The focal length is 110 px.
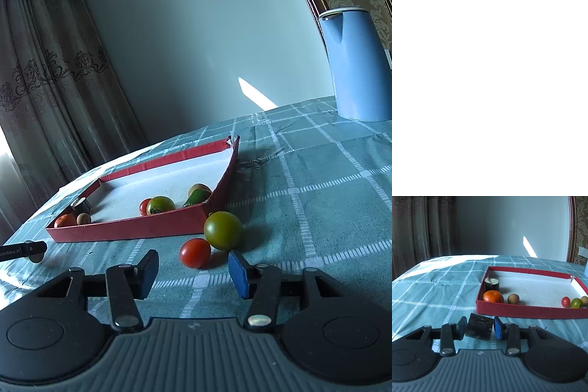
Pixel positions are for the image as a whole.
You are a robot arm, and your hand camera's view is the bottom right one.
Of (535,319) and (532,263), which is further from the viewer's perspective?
(532,263)

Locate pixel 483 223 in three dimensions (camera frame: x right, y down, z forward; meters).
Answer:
(-0.055, -0.751, 1.034)

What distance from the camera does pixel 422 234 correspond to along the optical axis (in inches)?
25.55

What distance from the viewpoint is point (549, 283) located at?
33.1 cm

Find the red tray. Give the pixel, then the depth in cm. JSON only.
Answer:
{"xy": [536, 311], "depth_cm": 19.1}

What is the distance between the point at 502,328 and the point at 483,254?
122.0cm

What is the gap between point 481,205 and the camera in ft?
3.04

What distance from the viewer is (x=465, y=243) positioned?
3.957ft

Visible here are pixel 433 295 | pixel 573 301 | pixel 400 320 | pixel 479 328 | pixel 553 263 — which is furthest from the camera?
pixel 553 263

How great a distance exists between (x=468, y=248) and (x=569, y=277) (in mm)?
1148

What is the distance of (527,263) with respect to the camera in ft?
1.61

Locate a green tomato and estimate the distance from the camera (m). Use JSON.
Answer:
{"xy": [576, 303], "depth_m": 0.204}

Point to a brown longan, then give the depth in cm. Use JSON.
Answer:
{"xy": [513, 299], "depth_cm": 22.4}

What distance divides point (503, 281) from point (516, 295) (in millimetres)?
116

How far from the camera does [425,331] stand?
77 mm

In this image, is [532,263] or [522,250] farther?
[522,250]

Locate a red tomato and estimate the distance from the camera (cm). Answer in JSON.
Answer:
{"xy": [565, 302], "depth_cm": 22.3}

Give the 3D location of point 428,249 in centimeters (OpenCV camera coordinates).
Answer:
(-51.6, -37.8, 79.6)

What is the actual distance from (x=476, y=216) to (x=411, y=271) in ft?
3.17

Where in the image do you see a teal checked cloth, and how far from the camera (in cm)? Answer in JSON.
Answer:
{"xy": [423, 292], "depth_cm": 27.2}

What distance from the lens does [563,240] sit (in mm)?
859

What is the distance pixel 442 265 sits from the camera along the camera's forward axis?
18.69 inches
